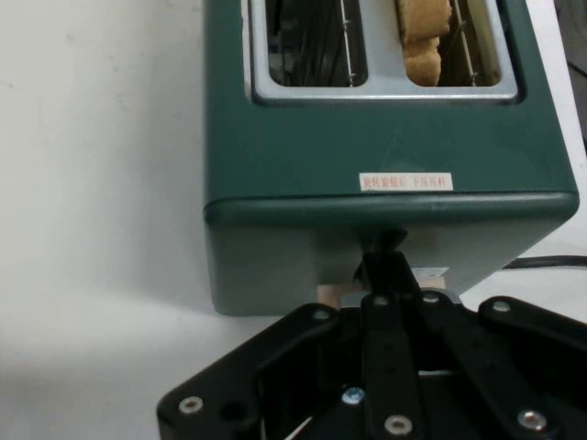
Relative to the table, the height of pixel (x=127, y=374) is 0.000 m.
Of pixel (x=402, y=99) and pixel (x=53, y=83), pixel (x=53, y=83) is lower.
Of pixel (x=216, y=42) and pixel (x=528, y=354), pixel (x=216, y=42) is lower.
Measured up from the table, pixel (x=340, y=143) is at 0.161 m.
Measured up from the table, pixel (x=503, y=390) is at 0.216 m.
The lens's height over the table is 0.317 m.
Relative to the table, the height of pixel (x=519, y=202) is 0.160 m.
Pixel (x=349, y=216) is 0.159 m above the table.
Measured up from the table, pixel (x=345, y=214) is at 0.159 m.
